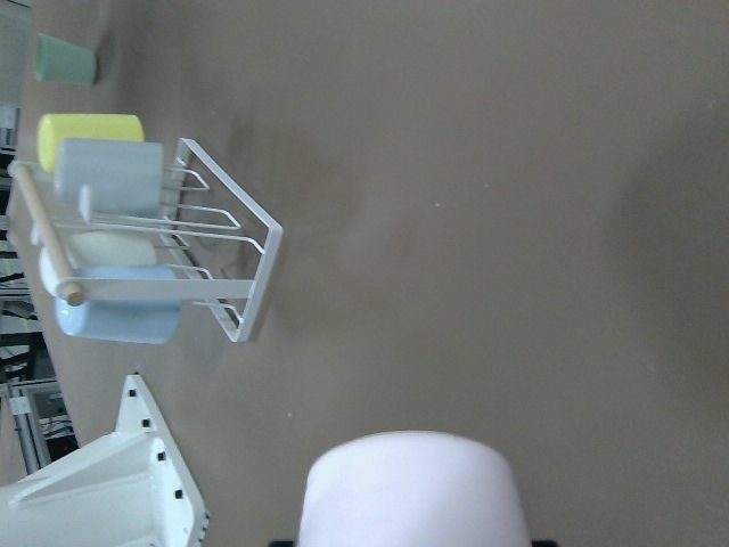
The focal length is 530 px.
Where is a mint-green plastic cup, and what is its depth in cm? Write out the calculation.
Position in the image: (62, 62)
Edge pixels: (64, 82), (68, 43)
Size in the image = √((68 − 64)² + (82 − 43)²) = 39 px
Real size ≈ 6.3 cm
Distance = focal length × real size ÷ size in the image = 530 × 6.3 ÷ 39 = 85.6 cm
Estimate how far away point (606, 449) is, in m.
0.269
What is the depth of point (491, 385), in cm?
32.1
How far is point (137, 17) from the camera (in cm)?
76.9
